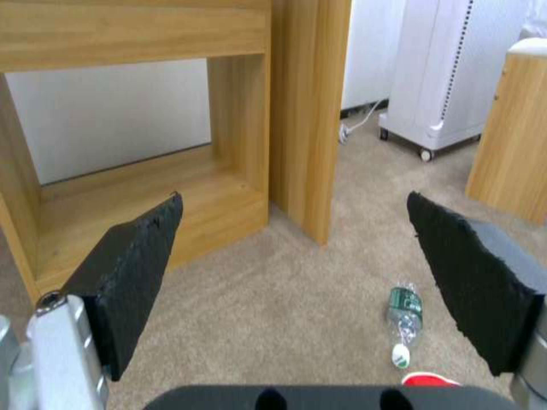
* **the green-label bottle width (real):** 6.1 centimeters
